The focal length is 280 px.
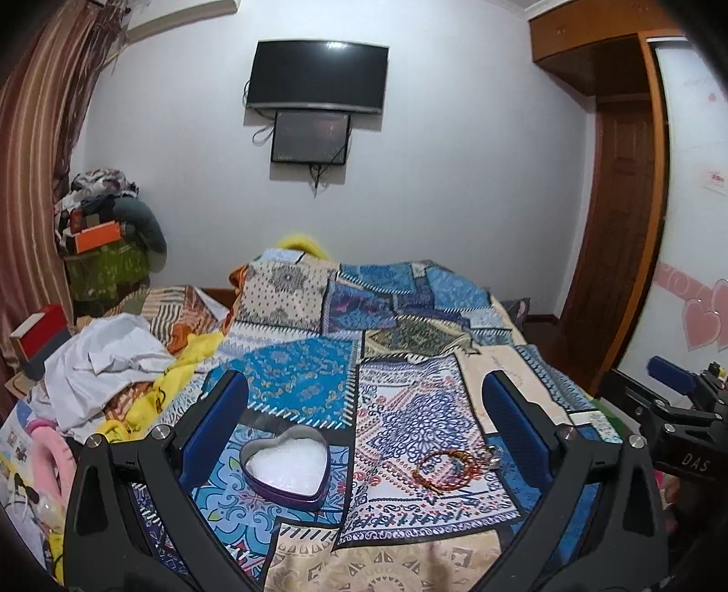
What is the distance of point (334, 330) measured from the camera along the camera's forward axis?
67.4 cm

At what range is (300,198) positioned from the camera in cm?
144.0

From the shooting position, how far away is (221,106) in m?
1.149

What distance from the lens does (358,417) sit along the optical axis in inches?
13.97

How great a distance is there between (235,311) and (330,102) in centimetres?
114.7

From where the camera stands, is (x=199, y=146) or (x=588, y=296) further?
(x=588, y=296)

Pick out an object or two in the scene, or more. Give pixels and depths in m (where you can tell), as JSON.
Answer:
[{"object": "green stand", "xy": [105, 269]}, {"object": "red-orange beaded bracelet", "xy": [446, 470]}, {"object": "patchwork bedspread", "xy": [410, 374], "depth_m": 0.432}, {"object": "red box", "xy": [39, 333]}, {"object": "purple heart-shaped tin", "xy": [285, 469], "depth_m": 0.242}]

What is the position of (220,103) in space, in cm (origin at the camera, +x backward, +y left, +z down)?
(-114.0, 80.8, -106.2)

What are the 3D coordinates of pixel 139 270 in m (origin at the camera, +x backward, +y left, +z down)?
(-1.256, 1.341, -0.136)

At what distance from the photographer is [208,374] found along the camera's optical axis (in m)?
0.362

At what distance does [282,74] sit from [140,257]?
131.3cm

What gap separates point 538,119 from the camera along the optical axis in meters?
1.372

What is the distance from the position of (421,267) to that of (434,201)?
742 millimetres

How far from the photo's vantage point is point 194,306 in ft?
2.988

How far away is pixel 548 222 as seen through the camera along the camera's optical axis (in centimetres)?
167.9

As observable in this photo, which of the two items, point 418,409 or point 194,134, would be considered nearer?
point 418,409

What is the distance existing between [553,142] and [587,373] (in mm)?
1644

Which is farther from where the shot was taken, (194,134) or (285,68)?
(194,134)
